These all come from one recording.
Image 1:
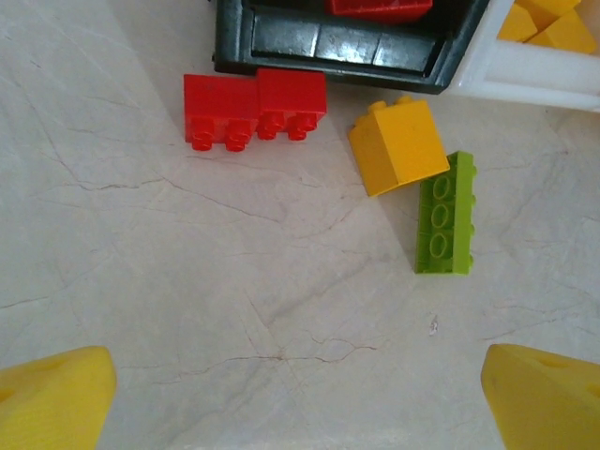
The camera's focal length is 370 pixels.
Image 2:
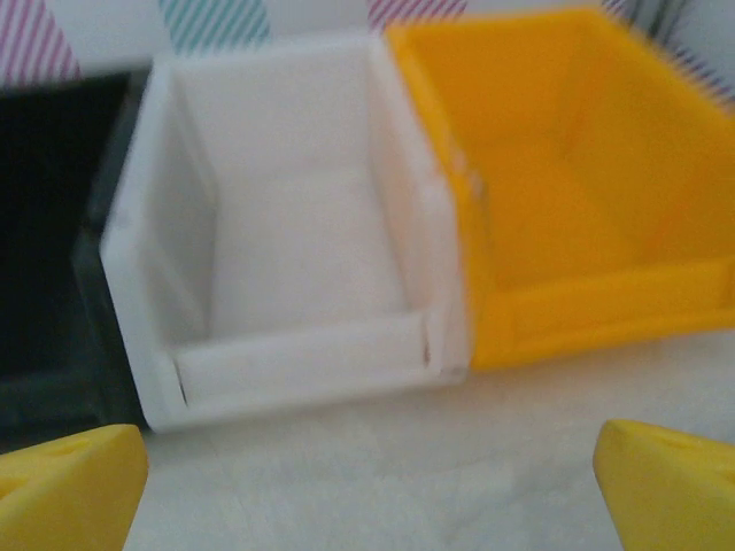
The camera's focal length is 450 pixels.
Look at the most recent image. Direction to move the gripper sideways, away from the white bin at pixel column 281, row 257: right.
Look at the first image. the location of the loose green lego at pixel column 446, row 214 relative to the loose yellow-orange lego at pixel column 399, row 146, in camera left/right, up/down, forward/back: 28 mm to the right, 32 mm down and 13 mm forward
